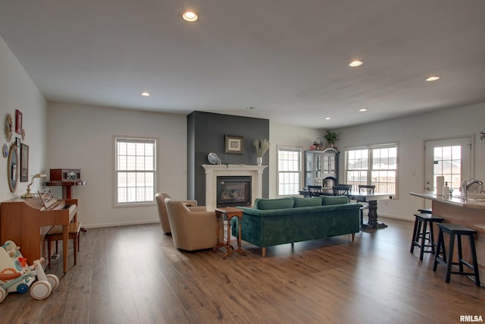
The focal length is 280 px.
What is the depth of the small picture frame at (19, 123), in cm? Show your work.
Endpoints: (18, 109), (18, 134)
Physical size ≈ 32.7 cm
Size in the image = 134 - 109 = 25 px
Distance from the camera = focal length × physical size / size in the image = 280 × 32.7 / 25 = 366.2 cm
